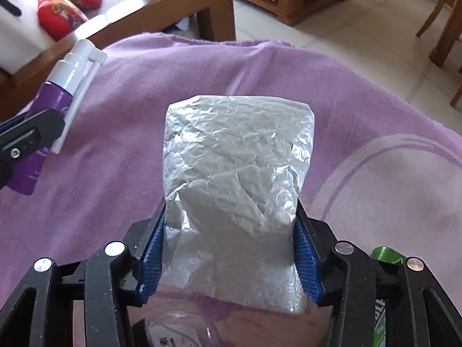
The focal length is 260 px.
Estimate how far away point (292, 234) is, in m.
0.096
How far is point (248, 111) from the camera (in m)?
0.113
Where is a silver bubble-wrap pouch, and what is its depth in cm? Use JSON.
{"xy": [237, 156], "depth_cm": 10.2}
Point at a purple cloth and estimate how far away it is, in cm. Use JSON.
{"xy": [393, 179], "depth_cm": 12.8}
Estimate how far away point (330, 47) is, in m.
1.277
